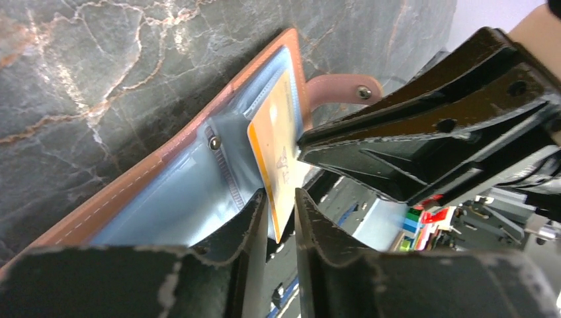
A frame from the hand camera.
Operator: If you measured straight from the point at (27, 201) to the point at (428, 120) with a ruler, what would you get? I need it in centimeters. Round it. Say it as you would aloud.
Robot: Seventeen centimetres.
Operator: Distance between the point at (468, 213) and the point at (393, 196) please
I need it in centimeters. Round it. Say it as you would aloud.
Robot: One hundred thirty-three centimetres.
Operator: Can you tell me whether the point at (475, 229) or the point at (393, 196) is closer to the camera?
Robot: The point at (393, 196).
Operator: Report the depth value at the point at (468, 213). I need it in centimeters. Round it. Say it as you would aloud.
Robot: One hundred twenty-seven centimetres.
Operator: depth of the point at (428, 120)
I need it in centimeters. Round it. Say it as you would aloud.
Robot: Fifteen centimetres.
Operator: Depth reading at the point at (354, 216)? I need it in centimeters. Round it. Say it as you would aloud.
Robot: Thirty-five centimetres.
